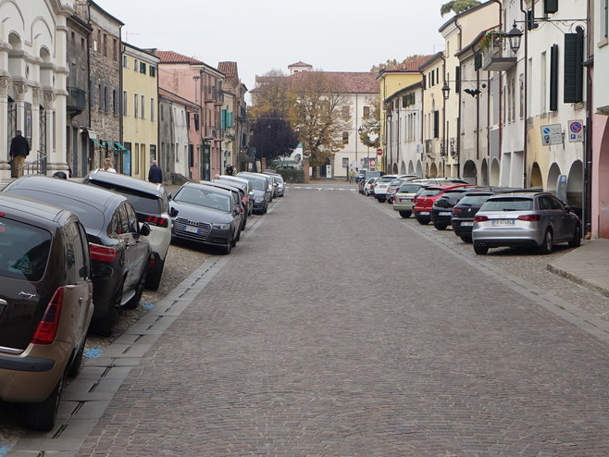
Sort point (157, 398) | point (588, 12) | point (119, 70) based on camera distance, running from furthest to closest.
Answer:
point (119, 70)
point (588, 12)
point (157, 398)

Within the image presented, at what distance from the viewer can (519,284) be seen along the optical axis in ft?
61.6

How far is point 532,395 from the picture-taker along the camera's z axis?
29.2 ft

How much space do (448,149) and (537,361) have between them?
194 ft

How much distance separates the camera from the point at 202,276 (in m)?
19.8

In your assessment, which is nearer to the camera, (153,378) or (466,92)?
(153,378)

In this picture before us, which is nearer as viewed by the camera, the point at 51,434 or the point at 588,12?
the point at 51,434

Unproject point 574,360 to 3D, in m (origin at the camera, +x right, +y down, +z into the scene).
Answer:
(2.53, 1.23, 10.85)

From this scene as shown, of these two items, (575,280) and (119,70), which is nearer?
(575,280)

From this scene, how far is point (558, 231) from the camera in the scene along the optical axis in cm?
2619

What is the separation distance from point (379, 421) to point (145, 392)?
210 centimetres

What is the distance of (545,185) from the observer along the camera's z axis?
1495 inches

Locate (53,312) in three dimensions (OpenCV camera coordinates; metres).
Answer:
(-1.64, 0.55, 7.40)

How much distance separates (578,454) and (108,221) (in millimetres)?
6986

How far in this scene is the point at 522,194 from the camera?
84.2 feet

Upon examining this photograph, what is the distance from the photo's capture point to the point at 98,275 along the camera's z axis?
38.5ft

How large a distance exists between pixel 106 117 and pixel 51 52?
13.8 m

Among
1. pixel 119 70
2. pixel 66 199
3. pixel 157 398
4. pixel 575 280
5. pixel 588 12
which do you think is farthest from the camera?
pixel 119 70

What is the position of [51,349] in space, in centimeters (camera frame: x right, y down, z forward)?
(-163, 78, 734)

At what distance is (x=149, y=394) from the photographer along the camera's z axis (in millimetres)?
8837

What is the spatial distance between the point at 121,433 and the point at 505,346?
5261 mm

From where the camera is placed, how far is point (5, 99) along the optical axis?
42.4m

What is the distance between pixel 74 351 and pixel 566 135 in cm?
2642
